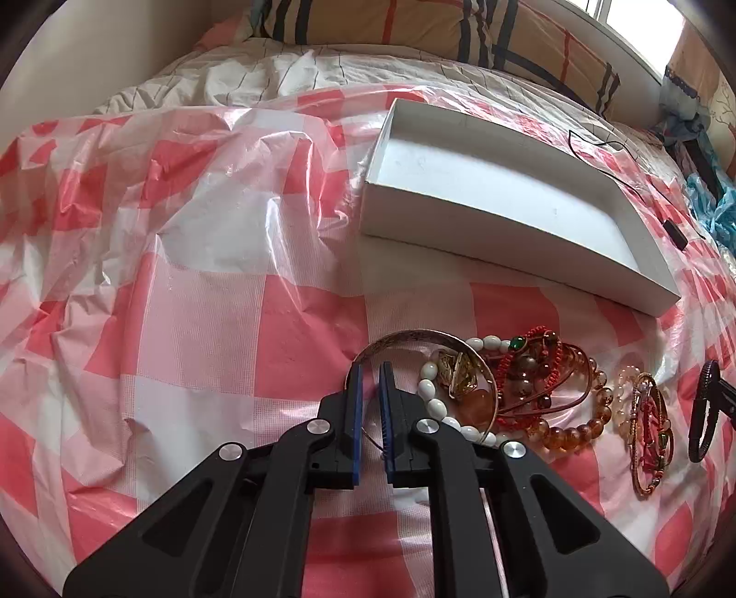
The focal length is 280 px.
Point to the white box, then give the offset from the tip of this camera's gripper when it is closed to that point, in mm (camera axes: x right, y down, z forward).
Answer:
[506,239], offset (80, -68, 13)

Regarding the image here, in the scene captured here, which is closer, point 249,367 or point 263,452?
point 263,452

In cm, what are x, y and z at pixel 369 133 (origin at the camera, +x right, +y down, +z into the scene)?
(0.4, -16.6, 25.0)

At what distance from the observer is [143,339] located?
88mm

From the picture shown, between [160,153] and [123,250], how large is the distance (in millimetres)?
77

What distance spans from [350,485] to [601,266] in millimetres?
190

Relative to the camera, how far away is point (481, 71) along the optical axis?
495 mm

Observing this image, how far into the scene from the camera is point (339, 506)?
0.09 m

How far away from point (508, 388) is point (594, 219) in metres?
0.24

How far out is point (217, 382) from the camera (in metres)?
0.10

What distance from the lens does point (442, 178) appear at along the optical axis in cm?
20.6

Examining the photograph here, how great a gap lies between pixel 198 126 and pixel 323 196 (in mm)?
115

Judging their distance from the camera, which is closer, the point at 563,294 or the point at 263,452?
the point at 263,452

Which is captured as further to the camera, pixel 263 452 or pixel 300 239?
pixel 300 239

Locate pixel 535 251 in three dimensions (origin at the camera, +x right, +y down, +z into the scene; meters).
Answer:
(0.100, -0.028, 0.144)

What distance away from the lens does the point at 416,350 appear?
0.13 m

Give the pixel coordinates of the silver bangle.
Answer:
(414, 335)

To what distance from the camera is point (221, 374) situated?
10.4 cm

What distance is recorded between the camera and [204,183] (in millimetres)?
129
